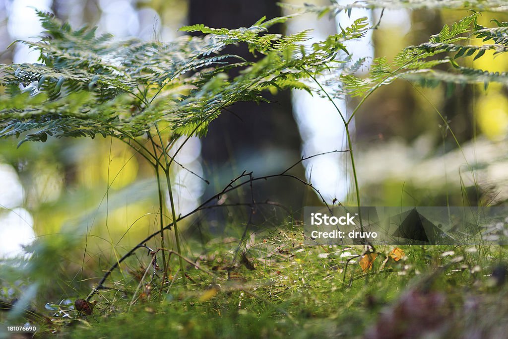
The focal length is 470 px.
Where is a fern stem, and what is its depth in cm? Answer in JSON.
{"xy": [349, 146], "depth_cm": 79.1}
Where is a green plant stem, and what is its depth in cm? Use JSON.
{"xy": [172, 207], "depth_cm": 70.2}
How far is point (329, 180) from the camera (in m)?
1.140
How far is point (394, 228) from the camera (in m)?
0.808
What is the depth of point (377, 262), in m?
0.723
